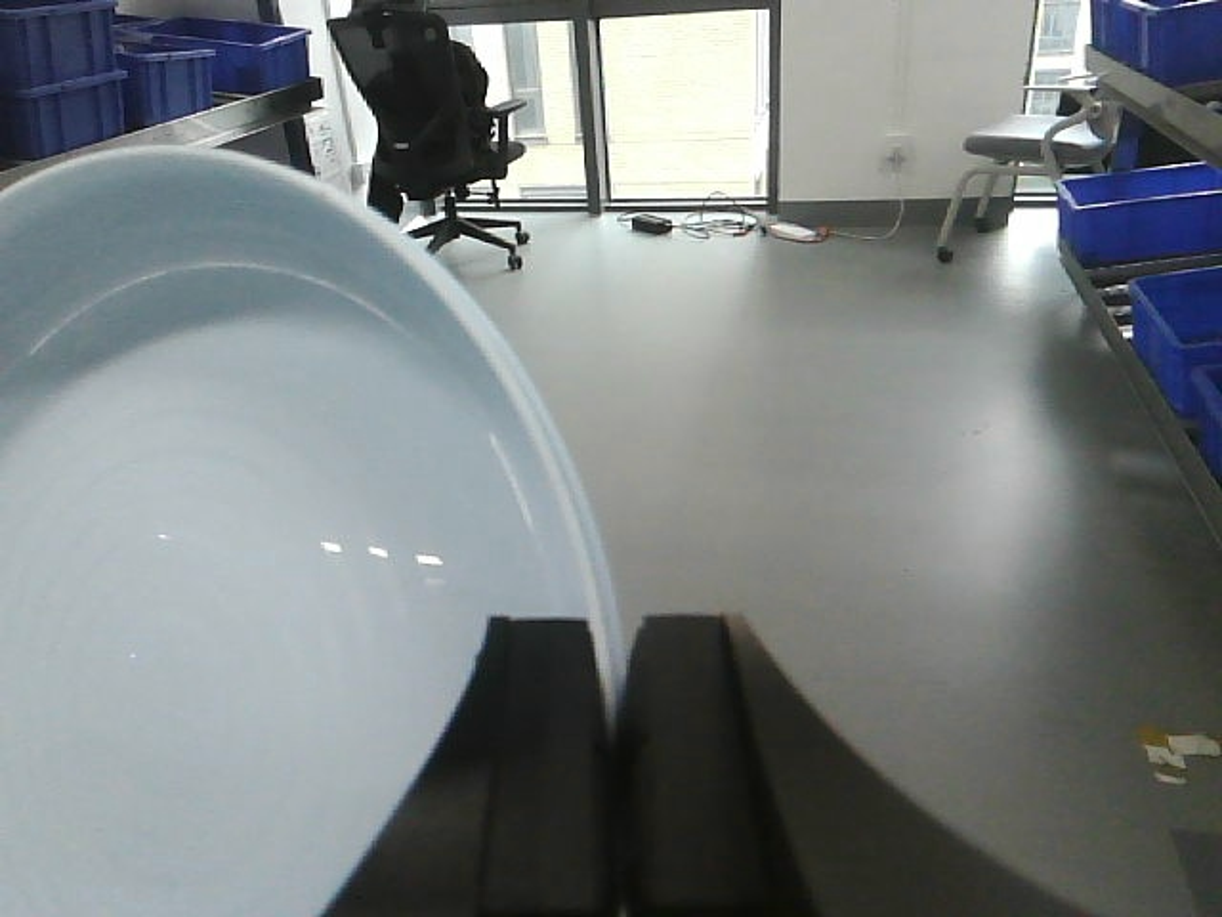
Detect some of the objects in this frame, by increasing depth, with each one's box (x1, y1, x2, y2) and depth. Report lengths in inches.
1. metal rack: [1060, 48, 1222, 546], 74.3 in
2. blue plastic crate: [1130, 267, 1222, 416], 81.0 in
3. blue plastic crate: [0, 71, 126, 160], 82.6 in
4. blue plastic crate: [116, 46, 216, 130], 97.7 in
5. blue plastic crate: [1058, 164, 1222, 266], 100.5 in
6. metal rack: [0, 78, 323, 189], 112.1 in
7. blue plastic crate: [141, 17, 309, 94], 117.4 in
8. black office chair: [328, 4, 529, 269], 140.2 in
9. power strip: [764, 222, 821, 243], 154.3 in

